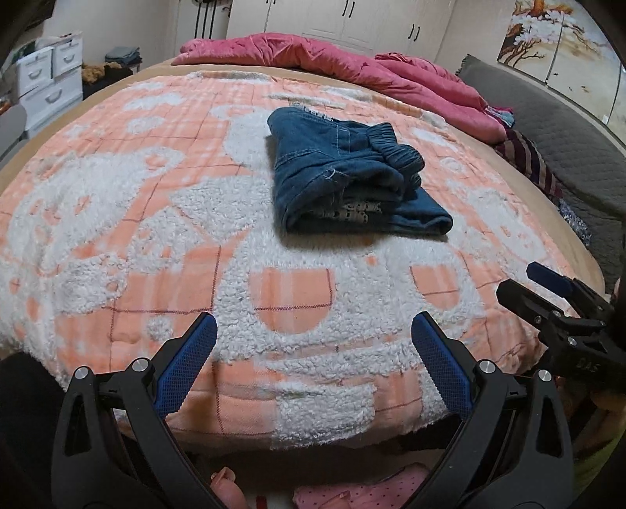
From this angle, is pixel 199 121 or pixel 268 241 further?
pixel 199 121

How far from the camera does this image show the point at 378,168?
174 millimetres

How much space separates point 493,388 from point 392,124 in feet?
1.751

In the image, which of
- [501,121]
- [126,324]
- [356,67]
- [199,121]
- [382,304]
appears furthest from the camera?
[501,121]

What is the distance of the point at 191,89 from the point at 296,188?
0.467 meters

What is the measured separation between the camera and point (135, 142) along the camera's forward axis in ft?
0.759

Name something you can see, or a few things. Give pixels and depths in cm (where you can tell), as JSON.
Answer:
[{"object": "bed", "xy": [98, 243]}, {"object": "pants", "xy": [344, 176], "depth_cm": 16.2}]

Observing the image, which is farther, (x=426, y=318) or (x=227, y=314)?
(x=227, y=314)

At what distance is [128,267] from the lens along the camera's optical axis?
5.23 inches

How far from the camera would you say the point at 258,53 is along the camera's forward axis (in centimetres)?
75.5

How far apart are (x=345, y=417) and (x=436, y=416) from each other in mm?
81

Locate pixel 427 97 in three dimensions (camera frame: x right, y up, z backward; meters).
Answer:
(0.497, 0.659, -0.808)

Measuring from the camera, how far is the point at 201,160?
0.753ft

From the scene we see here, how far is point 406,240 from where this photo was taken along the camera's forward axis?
21.2cm

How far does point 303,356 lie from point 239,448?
2.93 inches

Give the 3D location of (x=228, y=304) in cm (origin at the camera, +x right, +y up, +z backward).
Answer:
(-5.2, -3.4, -13.9)

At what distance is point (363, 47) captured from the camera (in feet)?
6.312

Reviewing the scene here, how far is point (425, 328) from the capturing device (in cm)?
9.5
